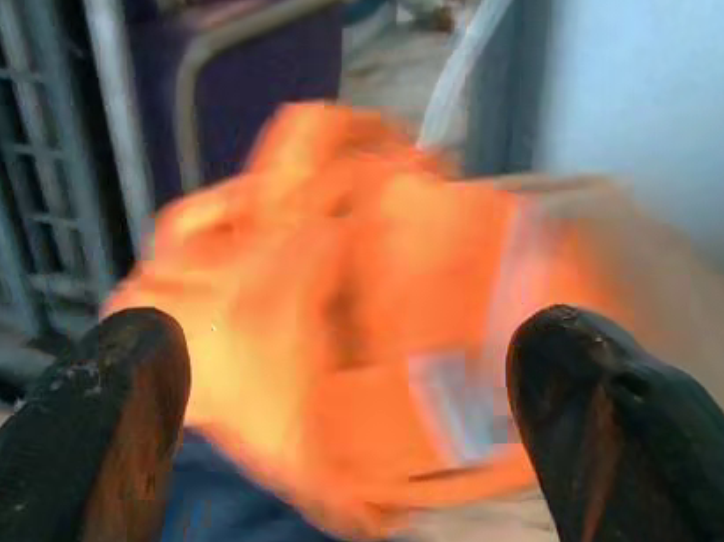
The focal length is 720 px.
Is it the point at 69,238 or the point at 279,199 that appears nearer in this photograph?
the point at 279,199

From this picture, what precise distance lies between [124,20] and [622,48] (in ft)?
2.564

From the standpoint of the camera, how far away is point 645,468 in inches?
2.79

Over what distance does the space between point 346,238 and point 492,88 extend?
2.048 feet

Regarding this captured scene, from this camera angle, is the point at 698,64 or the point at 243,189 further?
the point at 698,64

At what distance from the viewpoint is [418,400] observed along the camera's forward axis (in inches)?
8.24

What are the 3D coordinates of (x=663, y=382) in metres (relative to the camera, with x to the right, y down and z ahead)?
(0.031, 0.012, 0.077)

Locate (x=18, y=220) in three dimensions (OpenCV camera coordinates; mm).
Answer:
(-620, -91, 1253)

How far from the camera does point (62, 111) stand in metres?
1.095

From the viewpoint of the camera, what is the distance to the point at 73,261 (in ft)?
4.256

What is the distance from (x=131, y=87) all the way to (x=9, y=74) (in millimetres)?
195

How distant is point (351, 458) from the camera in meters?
0.203

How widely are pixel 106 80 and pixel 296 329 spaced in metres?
1.110

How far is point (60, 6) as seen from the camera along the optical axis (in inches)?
42.33

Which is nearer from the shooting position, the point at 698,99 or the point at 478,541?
the point at 478,541

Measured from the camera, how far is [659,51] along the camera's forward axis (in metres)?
0.795

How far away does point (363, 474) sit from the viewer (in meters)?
0.202

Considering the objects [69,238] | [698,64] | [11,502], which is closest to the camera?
[11,502]

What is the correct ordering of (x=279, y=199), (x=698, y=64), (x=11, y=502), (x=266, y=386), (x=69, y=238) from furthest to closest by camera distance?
(x=69, y=238), (x=698, y=64), (x=279, y=199), (x=266, y=386), (x=11, y=502)

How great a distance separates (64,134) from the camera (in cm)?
111.3

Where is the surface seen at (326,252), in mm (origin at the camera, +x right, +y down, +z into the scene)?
(-12, -6, 238)

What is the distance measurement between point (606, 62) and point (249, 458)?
73.3 cm

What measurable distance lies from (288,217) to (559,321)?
0.182 meters
